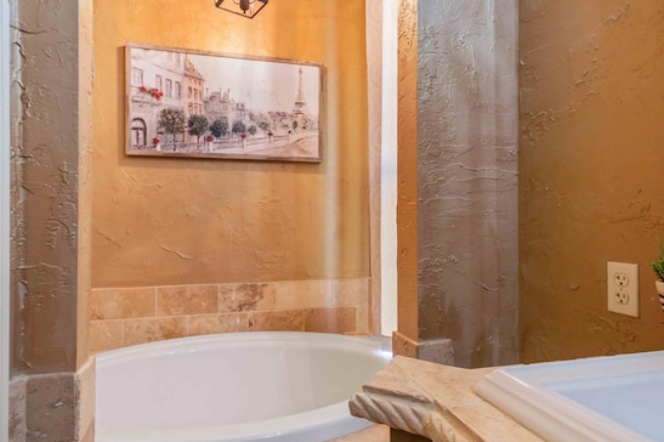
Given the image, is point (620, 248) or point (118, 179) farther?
point (118, 179)

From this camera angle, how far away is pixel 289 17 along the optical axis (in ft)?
6.77

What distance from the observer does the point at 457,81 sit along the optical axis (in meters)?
1.03

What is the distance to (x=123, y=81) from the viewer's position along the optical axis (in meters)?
1.81

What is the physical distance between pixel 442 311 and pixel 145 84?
5.46 ft

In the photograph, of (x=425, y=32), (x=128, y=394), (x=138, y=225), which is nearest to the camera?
(x=425, y=32)

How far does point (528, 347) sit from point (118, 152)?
1.82 meters

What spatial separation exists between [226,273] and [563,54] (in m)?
1.62

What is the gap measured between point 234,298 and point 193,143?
0.79 meters

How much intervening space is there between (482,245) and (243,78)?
1.48m

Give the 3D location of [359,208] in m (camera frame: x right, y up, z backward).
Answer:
(0.15, 0.07, -2.19)

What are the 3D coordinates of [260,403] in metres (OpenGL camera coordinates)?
(-0.33, -0.82, -1.78)

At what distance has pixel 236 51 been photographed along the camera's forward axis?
1.97 m

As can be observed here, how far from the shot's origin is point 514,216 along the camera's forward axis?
1096mm

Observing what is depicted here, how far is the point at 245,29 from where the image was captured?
198 cm

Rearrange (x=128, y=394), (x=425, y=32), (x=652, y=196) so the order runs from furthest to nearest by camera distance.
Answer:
(x=128, y=394) → (x=425, y=32) → (x=652, y=196)

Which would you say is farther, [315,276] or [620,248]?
[315,276]

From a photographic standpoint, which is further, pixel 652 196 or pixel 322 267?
pixel 322 267

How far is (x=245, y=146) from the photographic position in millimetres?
1986

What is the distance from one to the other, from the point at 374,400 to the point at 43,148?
74 cm

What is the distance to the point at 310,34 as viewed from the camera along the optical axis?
2101 millimetres

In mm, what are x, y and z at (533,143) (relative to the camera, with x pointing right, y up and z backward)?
(535, 206, -1065)

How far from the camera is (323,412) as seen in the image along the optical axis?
3.51 feet
